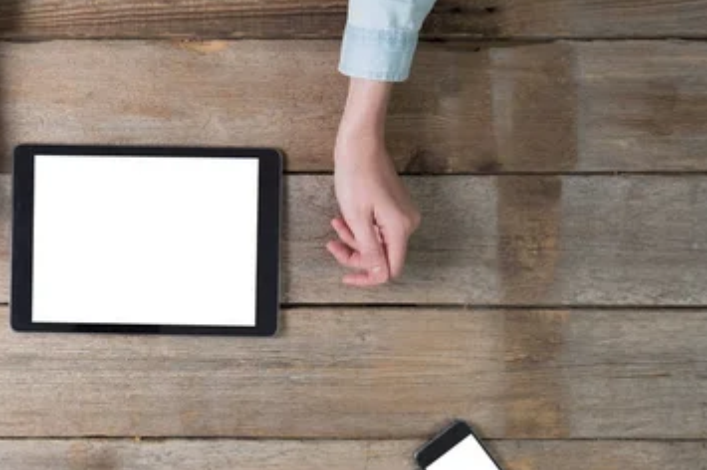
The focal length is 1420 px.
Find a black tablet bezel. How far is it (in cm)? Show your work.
Location: (263, 239)
Edges: (10, 237), (279, 241)
Size in the image = sqrt((279 - 10)^2 + (241 - 237)^2) = 269 px
Real size ≈ 24.3 cm
Depth = focal length * real size / size in the image = 1420 * 24.3 / 269 = 128.3 cm
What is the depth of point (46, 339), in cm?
129.3
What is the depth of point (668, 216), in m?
1.290
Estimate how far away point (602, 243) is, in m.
1.290
